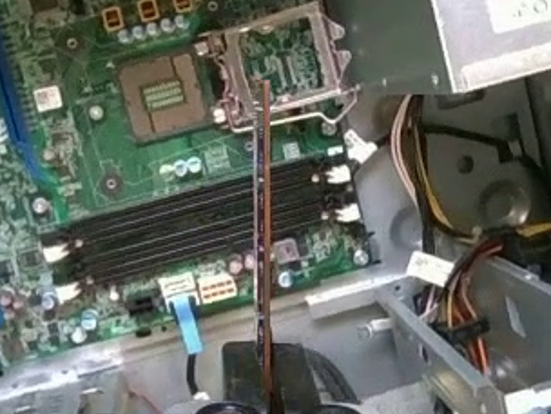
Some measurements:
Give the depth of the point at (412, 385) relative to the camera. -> 36.6 centimeters
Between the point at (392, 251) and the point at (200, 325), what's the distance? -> 11.5 centimeters
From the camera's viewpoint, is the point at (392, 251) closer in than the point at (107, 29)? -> no
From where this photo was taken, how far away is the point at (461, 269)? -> 36.5 centimeters
